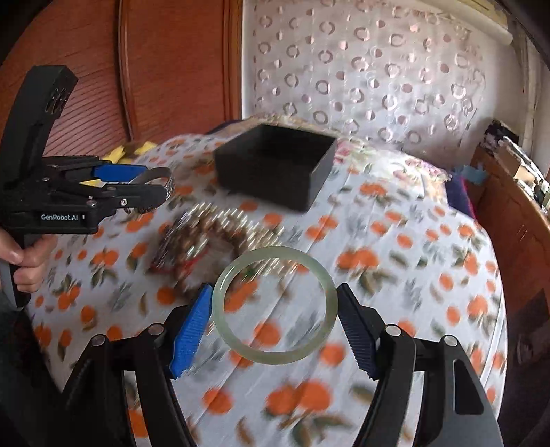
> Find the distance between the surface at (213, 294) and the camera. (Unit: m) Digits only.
0.117
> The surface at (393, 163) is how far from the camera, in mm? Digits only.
996
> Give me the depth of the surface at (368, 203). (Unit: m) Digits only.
0.265
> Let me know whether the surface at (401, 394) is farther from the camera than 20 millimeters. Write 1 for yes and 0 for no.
1
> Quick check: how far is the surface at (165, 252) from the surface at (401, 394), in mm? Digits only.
207
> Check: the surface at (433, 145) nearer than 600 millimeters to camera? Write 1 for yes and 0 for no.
0
